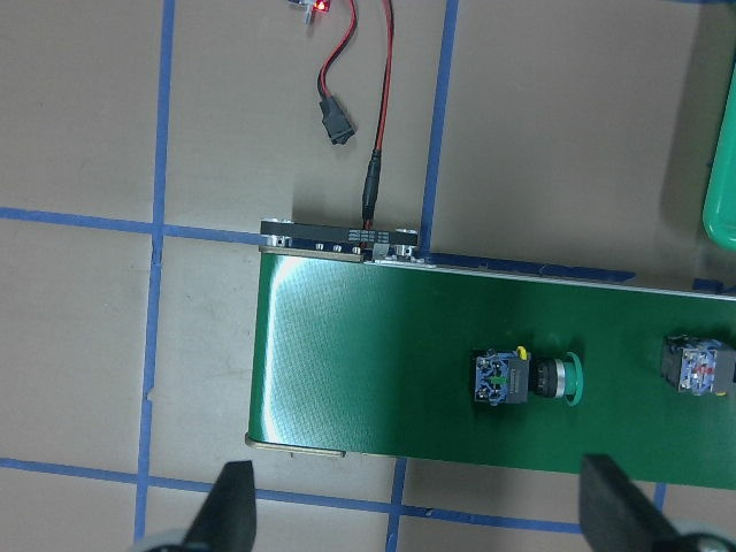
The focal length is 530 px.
### Give me the depth of the spot at pixel column 135, row 308.
~19.2 inches

### Any idea how far the spot at pixel column 101, row 336 is from the spot at pixel column 397, row 127?
~12.9 inches

### What distance separates the spot at pixel column 397, row 127 from the camera?
~18.1 inches

